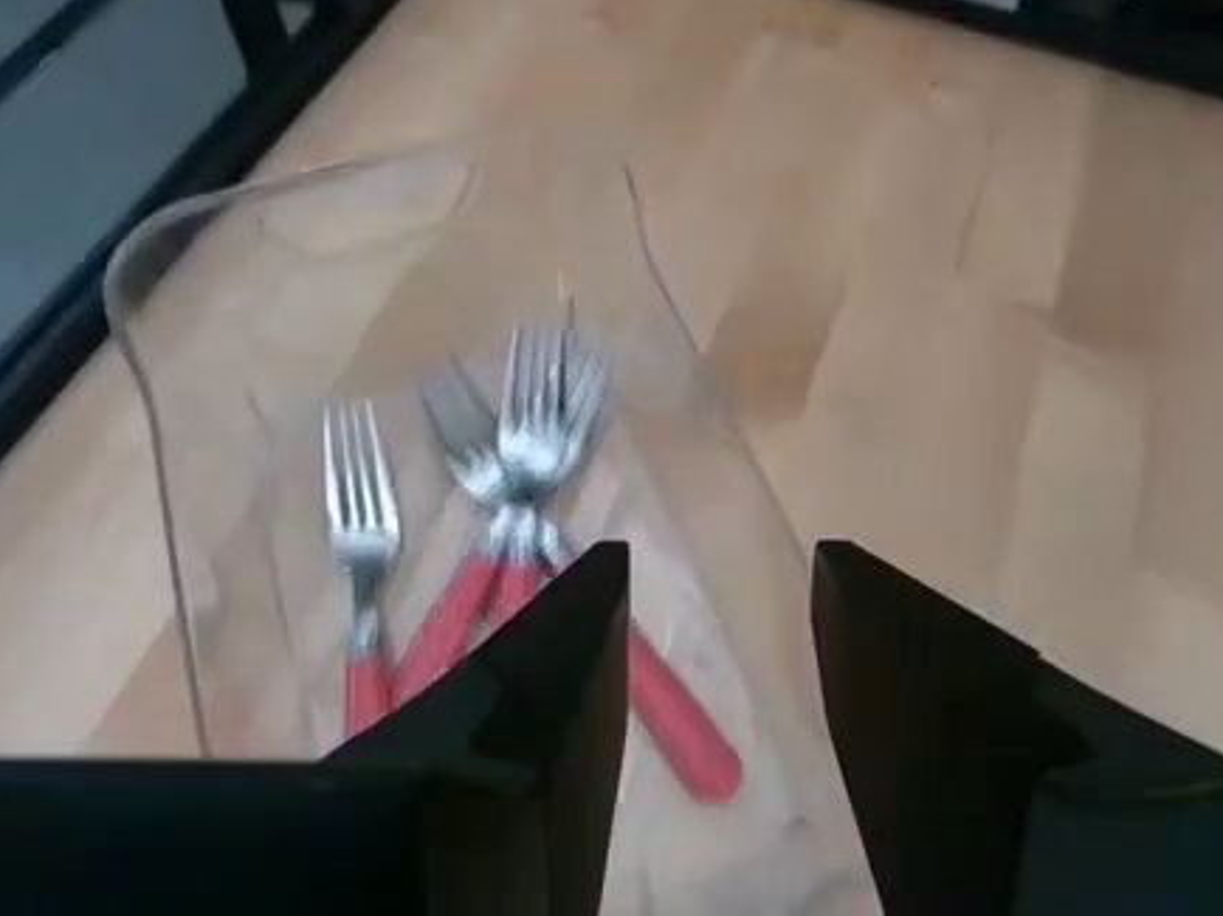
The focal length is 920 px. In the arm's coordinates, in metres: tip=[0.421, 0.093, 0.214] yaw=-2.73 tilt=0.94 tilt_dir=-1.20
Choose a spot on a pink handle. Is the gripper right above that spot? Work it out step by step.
Pink handle: pixel (697, 751)
Going straight down, the gripper lands at: (632, 859)
Error right in the image ≈ 0.022 m
Error up in the image ≈ 0.032 m
Image right, in the arm's axes = (cos(yaw), sin(yaw)) = (cos(-2.73), sin(-2.73)) = (-0.916, -0.400)
Image up, in the arm's axes = (-sin(yaw), cos(yaw)) = (0.400, -0.916)
Move = error right * image right + error up * image up = 0.022 * (-0.916, -0.400) + 0.032 * (0.400, -0.916) = (-0.007, -0.038) m
Goal = tip + move = (0.421, 0.093) + (-0.007, -0.038) = (0.414, 0.055) m
Distance to move = sqrt((-0.007)^2 + (-0.038)^2) = 0.039 m
Lined up (within 0.02 m)? 0.039 >= 0.02, so no
